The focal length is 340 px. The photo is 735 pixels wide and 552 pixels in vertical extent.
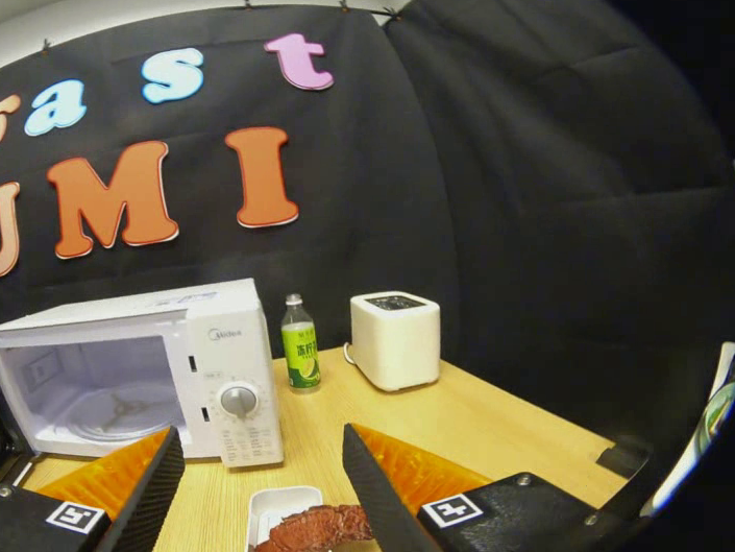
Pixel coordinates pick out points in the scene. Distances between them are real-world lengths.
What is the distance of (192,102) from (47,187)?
1.690 feet

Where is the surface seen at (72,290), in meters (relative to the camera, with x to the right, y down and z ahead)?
(-0.784, 0.042, 0.630)

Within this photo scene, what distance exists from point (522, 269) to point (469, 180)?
0.350 metres

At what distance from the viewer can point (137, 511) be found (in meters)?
0.059

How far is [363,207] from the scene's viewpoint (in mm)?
948

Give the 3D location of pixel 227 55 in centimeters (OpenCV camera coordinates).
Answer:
(-35.9, -80.1, 76.4)

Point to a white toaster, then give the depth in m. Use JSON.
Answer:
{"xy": [394, 338], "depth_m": 0.556}

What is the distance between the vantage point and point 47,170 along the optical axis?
561 millimetres

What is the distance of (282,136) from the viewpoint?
0.847 metres

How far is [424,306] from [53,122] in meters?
1.159

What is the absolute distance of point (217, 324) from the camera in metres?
0.309

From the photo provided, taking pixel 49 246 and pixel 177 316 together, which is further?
pixel 49 246

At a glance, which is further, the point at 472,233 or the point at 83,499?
the point at 472,233

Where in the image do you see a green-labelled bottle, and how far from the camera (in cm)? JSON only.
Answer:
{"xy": [299, 344], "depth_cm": 57.9}

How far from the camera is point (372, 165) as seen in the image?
0.953 metres

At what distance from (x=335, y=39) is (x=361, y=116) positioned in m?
0.397

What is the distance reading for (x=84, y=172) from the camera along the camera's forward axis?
24.10 inches

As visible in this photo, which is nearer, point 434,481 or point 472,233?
point 434,481

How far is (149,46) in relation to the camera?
2.159 feet

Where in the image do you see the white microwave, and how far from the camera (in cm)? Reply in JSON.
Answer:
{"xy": [211, 360], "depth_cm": 30.8}
